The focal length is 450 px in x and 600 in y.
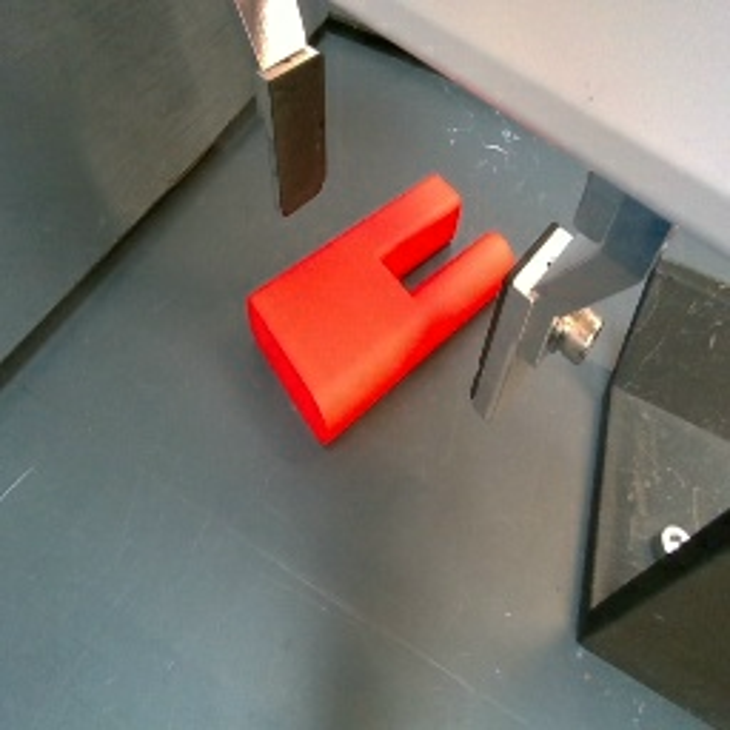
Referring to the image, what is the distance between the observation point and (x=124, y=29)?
0.199 metres

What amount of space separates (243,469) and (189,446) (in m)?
0.021

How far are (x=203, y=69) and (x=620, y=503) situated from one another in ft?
0.777

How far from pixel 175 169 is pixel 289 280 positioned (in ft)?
0.287

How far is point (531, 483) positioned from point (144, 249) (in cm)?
18.0

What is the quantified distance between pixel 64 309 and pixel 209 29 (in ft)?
0.431

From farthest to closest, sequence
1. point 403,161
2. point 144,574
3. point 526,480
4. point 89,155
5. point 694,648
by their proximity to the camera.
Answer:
point 403,161, point 89,155, point 526,480, point 144,574, point 694,648

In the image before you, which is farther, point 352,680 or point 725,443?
point 725,443

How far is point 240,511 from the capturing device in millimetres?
149

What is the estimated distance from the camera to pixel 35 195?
171 mm

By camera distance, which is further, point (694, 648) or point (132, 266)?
point (132, 266)

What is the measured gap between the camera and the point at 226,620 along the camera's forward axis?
0.134 m

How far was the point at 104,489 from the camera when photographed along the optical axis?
5.90 inches

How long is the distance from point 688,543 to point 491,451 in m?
0.072

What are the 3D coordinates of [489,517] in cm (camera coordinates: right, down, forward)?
(4.6, 3.9, 15.4)

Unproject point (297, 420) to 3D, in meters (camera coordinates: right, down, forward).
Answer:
(-0.022, 0.015, 0.166)

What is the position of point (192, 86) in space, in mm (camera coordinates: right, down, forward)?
(-82, -105, 221)

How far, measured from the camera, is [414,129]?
0.257 meters

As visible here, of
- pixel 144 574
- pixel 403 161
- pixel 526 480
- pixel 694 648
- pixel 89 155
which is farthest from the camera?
pixel 403 161

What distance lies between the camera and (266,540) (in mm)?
146

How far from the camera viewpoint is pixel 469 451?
0.541ft

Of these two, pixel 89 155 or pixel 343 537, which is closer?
pixel 343 537

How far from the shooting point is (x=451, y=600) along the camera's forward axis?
0.461 ft
